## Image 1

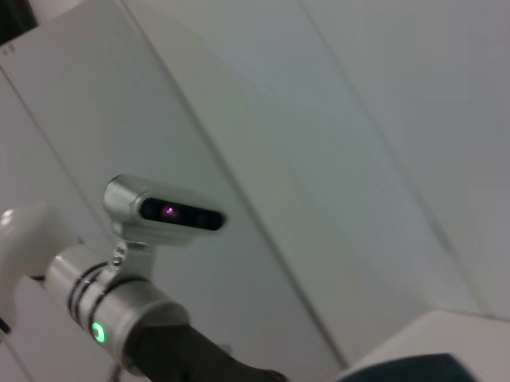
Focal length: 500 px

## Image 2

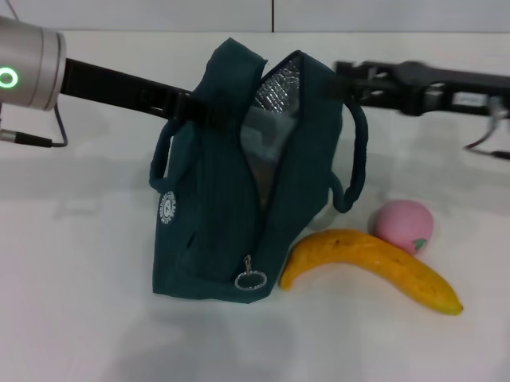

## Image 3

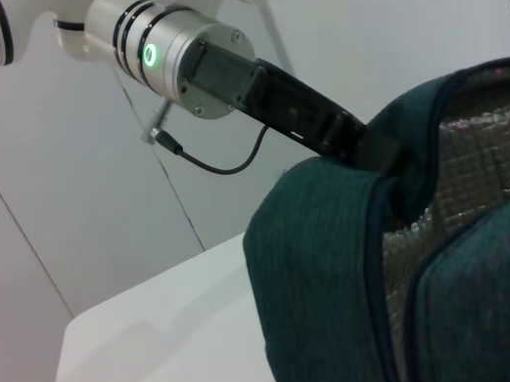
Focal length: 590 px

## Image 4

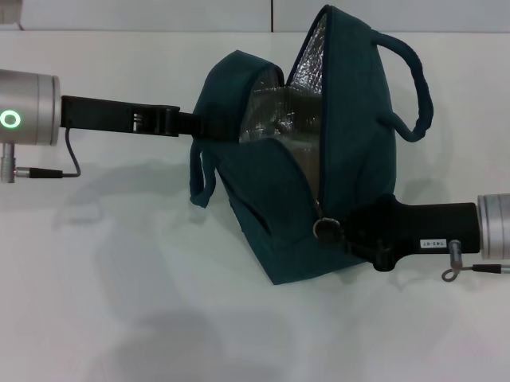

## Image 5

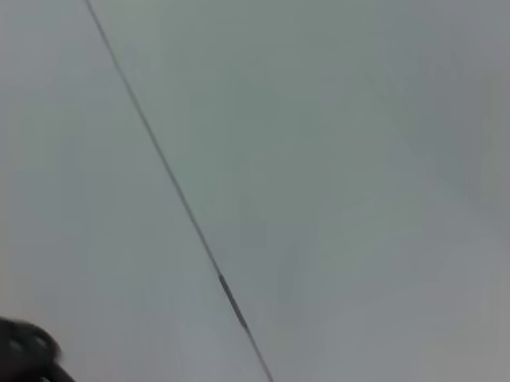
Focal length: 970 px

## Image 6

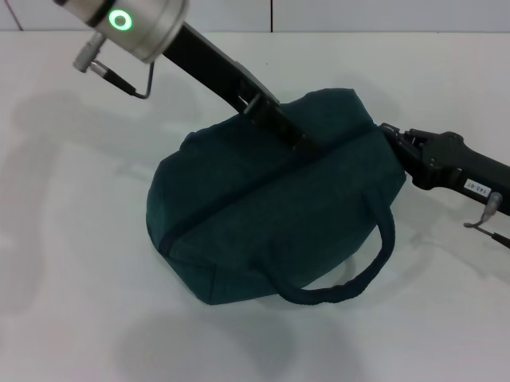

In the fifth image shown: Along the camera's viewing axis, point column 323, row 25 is 2 feet out.
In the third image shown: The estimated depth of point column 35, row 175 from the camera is 4 feet.
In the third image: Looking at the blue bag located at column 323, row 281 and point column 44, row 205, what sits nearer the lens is the blue bag located at column 323, row 281.
